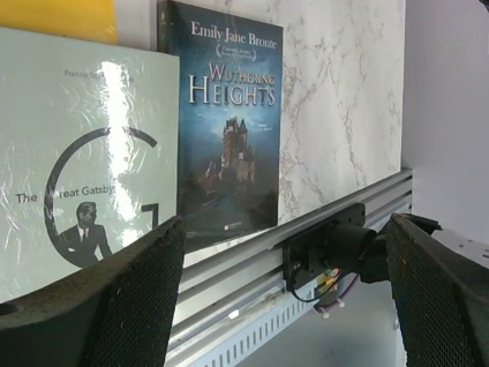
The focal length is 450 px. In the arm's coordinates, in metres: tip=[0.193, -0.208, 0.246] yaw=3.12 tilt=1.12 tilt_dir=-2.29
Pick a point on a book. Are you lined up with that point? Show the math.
Book: at (67, 120)
Where the gripper would land, going straight down: (16, 176)
Offset right in the picture ≈ 0.033 m
Offset up in the picture ≈ 0.033 m
Picture right, in the arm's axes = (cos(yaw), sin(yaw)) = (cos(3.12), sin(3.12)) = (-1.000, 0.022)
Picture up, in the arm's axes = (-sin(yaw), cos(yaw)) = (-0.022, -1.000)
Move = offset right · picture right + offset up · picture up = 0.033 · (-1.000, 0.022) + 0.033 · (-0.022, -1.000) = (-0.034, -0.032) m
Target = tip + move = (0.193, -0.208) + (-0.034, -0.032) = (0.159, -0.240) m
Distance to move = √((-0.034)² + (-0.032)²) = 0.047 m
Lined up (within 0.02 m)? 0.047 ≥ 0.02, so no
